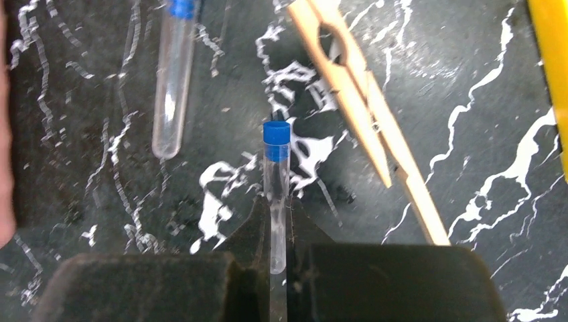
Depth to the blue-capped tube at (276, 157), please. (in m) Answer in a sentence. Seen from the camera, the blue-capped tube at (276, 157) lies at a depth of 0.137 m.
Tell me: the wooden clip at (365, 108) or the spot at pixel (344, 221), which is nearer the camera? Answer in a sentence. Between the wooden clip at (365, 108) and the spot at pixel (344, 221), the one more in the foreground is the wooden clip at (365, 108).
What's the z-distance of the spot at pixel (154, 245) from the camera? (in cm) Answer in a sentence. The depth of the spot at pixel (154, 245) is 18.1 cm.
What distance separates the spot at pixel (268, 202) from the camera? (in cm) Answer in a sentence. Relative to the camera, the spot at pixel (268, 202) sits at a depth of 13.0 cm.
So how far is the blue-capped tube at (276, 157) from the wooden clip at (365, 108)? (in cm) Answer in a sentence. Measured in 3D, the distance from the blue-capped tube at (276, 157) to the wooden clip at (365, 108) is 4.6 cm.
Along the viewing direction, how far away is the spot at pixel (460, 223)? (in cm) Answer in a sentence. Seen from the camera, the spot at pixel (460, 223) lies at a depth of 15.3 cm.
